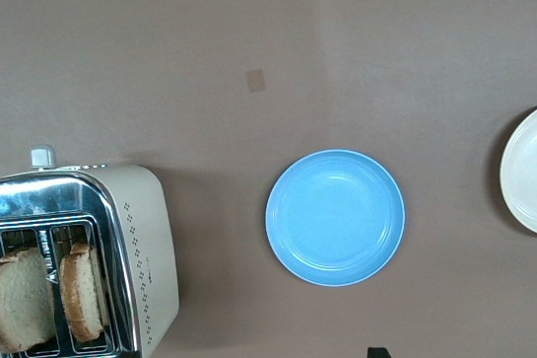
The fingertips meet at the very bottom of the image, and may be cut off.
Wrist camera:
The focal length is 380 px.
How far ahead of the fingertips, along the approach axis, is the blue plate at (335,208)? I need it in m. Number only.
0.400
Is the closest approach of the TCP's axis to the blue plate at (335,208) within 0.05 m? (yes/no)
no
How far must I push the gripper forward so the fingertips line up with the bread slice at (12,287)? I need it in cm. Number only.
20.9
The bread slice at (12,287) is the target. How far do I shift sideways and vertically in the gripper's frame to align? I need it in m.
0.257 to the left; 0.031 down
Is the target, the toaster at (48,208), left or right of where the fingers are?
left
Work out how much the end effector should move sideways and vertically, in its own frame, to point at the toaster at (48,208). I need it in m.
0.223 to the left; 0.047 up
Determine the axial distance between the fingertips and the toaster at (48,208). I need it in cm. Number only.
22.0
